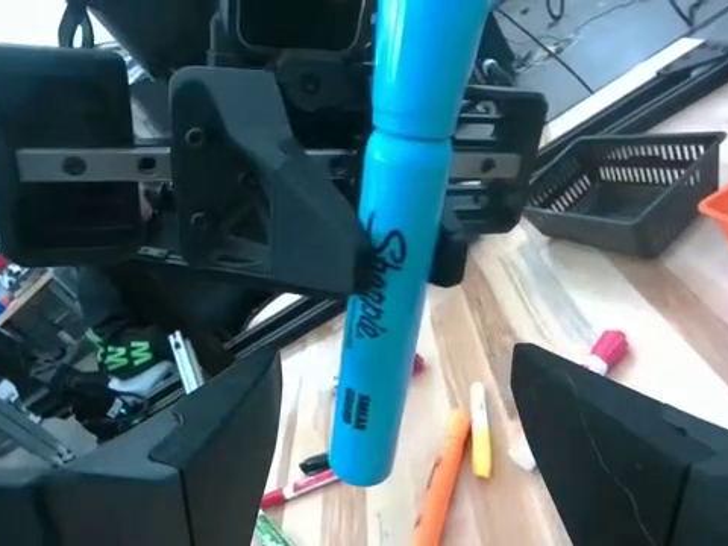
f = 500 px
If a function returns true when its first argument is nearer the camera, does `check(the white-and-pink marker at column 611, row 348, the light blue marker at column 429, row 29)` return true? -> no
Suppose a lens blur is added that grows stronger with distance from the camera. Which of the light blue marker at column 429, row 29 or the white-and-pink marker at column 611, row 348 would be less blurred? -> the light blue marker
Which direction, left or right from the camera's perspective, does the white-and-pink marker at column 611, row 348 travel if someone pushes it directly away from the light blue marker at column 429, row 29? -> right
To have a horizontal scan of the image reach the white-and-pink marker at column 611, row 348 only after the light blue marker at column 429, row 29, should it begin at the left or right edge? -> left
